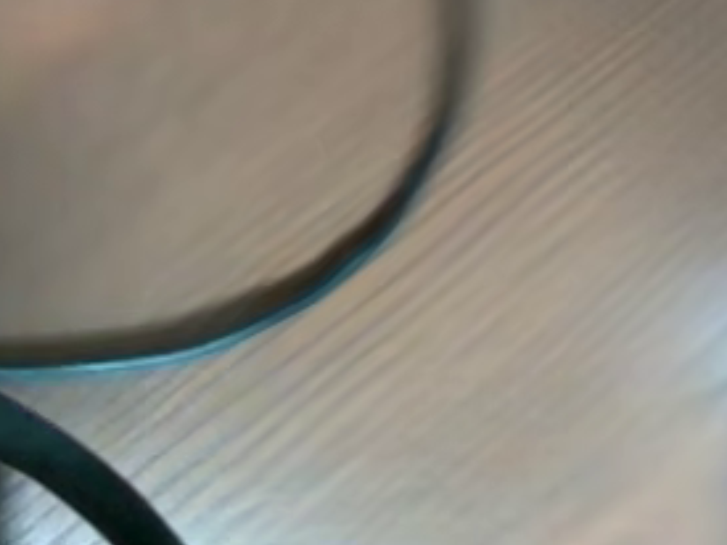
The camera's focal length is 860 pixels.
(1) Compute the depth of the surface at (228, 421) in camera coordinates.
Solution: 0.174 meters
(2) Length of the straight line joining the surface at (421, 33) and the surface at (228, 421)?
Solution: 0.102 meters
(3) Looking at this photo, what's the depth of the surface at (421, 33)?
Solution: 0.210 meters
(4) What's the camera depth reading for the surface at (302, 493)?
Solution: 0.181 meters
(5) How far back from the lens is the surface at (630, 533)?
Solution: 0.230 meters
(6) Report the depth value at the surface at (503, 125).
Solution: 0.220 meters
(7) I want to know how far the surface at (17, 3) is from the camera.
Solution: 0.160 meters
